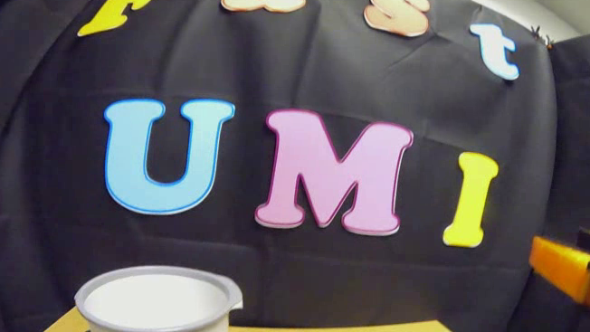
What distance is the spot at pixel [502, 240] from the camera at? 69.8 centimetres
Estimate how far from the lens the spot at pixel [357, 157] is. 63.1 centimetres
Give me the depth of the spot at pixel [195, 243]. 58.9 centimetres
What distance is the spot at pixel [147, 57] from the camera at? 58.7 centimetres
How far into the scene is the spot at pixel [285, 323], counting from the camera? 60.3 centimetres
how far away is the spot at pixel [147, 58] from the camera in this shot 58.7 centimetres
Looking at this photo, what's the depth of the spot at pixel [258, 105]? 61.2 centimetres
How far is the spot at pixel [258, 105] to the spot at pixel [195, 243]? 36.3 centimetres
